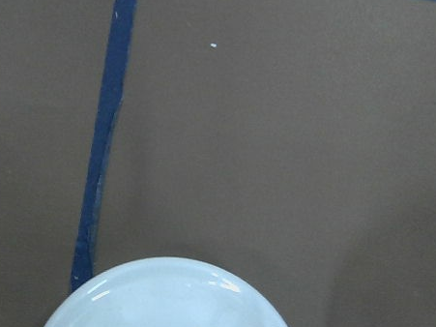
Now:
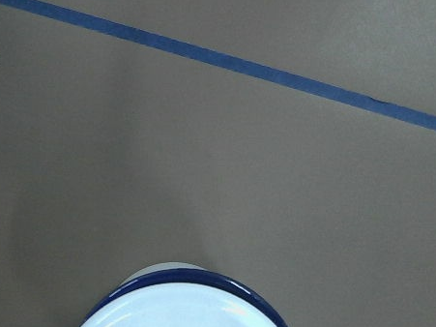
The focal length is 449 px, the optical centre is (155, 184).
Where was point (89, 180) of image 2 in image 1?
[387, 216]
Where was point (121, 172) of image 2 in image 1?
[432, 197]
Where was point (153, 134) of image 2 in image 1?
out of view
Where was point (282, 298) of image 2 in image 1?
out of view
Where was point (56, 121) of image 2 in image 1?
[320, 132]
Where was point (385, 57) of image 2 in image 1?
out of view
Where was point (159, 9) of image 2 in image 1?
out of view
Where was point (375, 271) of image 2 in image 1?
out of view
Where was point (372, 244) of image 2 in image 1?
out of view
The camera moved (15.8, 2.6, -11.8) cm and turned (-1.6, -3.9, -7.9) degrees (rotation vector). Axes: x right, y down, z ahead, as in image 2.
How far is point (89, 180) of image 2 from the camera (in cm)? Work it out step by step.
Match in image 1: (387, 216)
Lens distortion: small
Without the rotation = (387, 216) rotated by (1.6, 3.9, 7.9) degrees = (420, 239)
Shift in x = 420 - 89 = 331 px
Pixels from centre = 420 - 155 = 265 px
Depth = (focal length · move right - pixels from centre · move ahead) / shift = (449 · 15.8 - 265 · (-11.8)) / 331 = (7094.2 - (-3127)) / 331 = 10221.2 / 331 = 30.9 cm
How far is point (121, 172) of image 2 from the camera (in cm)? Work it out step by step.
Match in image 1: (432, 197)
Lens distortion: small
Without the rotation = (432, 197) rotated by (1.6, 3.9, 7.9) degrees = (472, 227)
Shift in x = 472 - 121 = 351 px
Pixels from centre = 472 - 155 = 317 px
Depth = (focal length · move right - pixels from centre · move ahead) / shift = (449 · 15.8 - 317 · (-11.8)) / 351 = (7094.2 - (-3740.6)) / 351 = 10834.8 / 351 = 30.9 cm
